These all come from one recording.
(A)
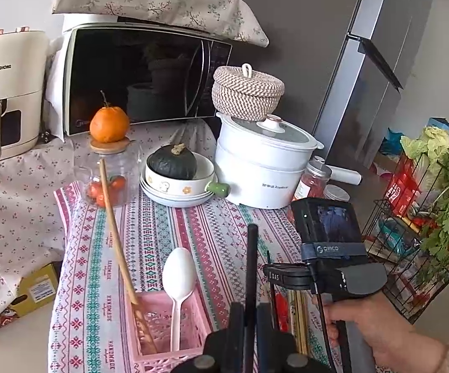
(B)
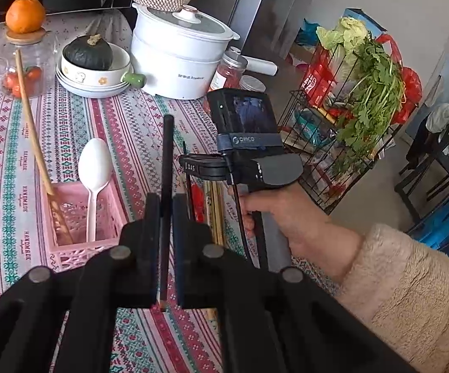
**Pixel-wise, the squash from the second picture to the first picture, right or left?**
right

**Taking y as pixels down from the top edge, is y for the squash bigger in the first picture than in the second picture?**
yes

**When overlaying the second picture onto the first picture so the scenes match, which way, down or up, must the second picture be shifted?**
down

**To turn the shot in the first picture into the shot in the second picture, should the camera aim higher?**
no

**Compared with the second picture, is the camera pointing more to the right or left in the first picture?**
left

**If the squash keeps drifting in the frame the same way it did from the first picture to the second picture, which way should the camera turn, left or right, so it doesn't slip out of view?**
left

